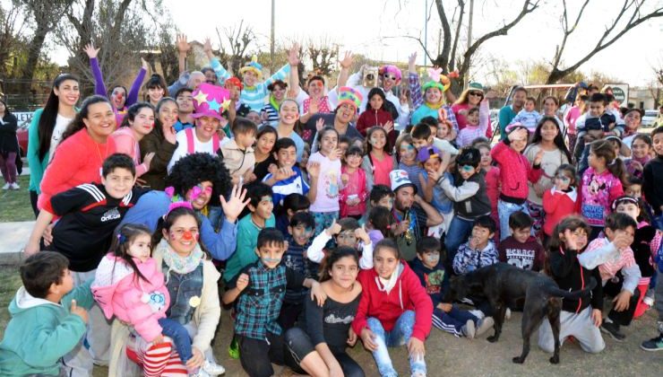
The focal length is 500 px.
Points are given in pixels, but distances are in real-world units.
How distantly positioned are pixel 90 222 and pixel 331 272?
1.67 meters

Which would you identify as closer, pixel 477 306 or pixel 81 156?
pixel 81 156

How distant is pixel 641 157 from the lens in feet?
18.7

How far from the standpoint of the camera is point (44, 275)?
2.69 m

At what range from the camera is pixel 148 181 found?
4414 millimetres

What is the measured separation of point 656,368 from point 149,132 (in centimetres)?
439

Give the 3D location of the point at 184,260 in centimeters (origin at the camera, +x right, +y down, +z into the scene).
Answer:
(-97, 47, 332)

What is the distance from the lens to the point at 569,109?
8680 mm

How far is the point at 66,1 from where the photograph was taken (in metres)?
17.8

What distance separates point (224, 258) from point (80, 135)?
136 cm

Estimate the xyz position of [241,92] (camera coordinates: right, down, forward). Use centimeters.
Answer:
(-122, -131, 685)

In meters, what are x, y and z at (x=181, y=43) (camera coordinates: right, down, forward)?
(-2.05, -1.97, 6.88)

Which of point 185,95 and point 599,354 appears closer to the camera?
point 599,354

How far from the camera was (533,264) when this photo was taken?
4.77 meters

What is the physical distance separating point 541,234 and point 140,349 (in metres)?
4.10

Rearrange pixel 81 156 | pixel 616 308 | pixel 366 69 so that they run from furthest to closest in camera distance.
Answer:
pixel 366 69 > pixel 616 308 > pixel 81 156

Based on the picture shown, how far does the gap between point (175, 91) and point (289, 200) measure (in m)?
2.80

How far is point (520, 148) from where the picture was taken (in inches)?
210

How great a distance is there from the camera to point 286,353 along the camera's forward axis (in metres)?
3.57

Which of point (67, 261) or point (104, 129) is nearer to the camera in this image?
point (67, 261)

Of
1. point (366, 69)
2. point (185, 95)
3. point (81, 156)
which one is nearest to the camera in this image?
point (81, 156)

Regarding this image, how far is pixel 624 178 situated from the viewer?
4.77 m

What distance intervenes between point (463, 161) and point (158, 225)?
292 cm
